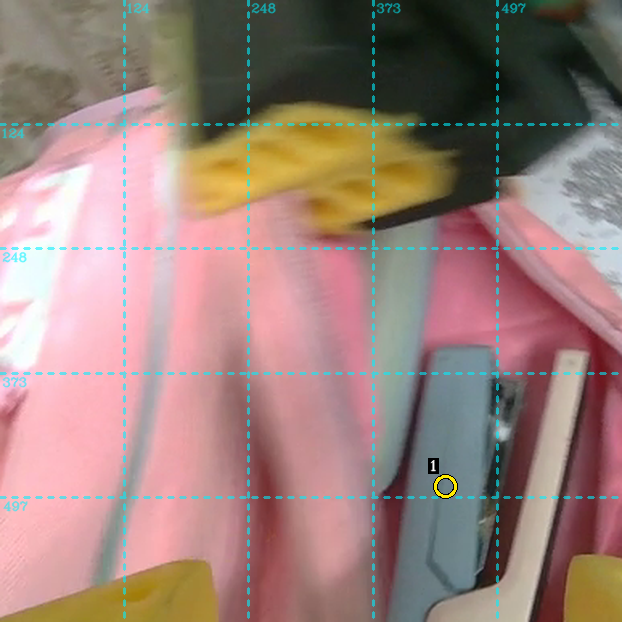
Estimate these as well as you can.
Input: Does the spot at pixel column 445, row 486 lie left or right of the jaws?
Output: Right
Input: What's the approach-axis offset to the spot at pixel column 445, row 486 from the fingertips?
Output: 5.2 in
